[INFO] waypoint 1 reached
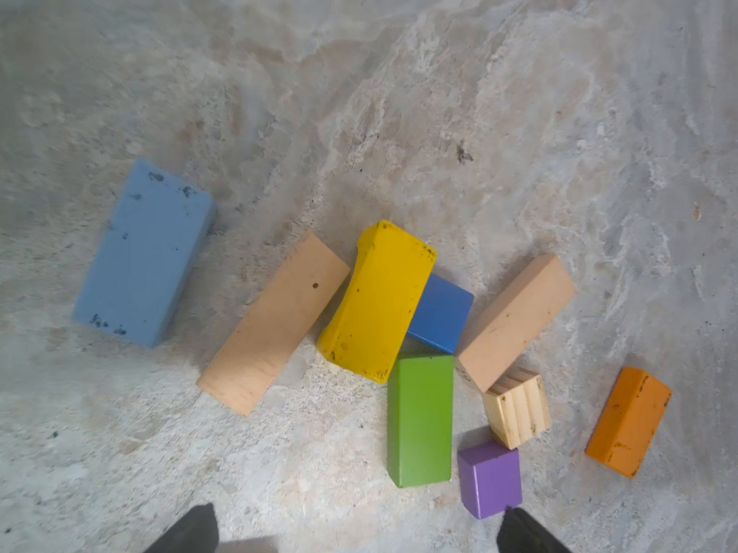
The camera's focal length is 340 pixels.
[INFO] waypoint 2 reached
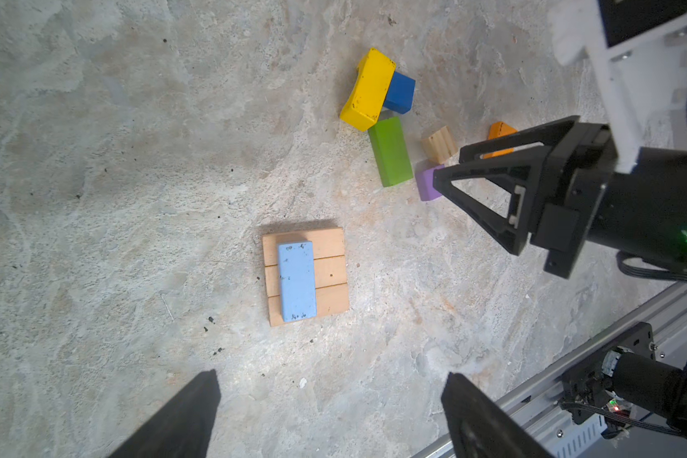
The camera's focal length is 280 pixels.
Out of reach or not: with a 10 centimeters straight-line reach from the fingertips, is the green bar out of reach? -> Yes
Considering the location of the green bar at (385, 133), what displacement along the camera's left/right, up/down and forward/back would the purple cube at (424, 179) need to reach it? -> 4.5 centimeters left, 3.9 centimeters up, 1.9 centimeters back
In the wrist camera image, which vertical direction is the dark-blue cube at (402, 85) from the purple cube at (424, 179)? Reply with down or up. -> Up
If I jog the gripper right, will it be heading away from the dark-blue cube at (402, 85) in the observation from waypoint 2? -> No
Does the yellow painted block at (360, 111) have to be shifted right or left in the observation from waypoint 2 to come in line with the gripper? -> Left
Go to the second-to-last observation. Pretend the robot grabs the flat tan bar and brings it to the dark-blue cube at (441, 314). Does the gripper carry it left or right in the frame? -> Right
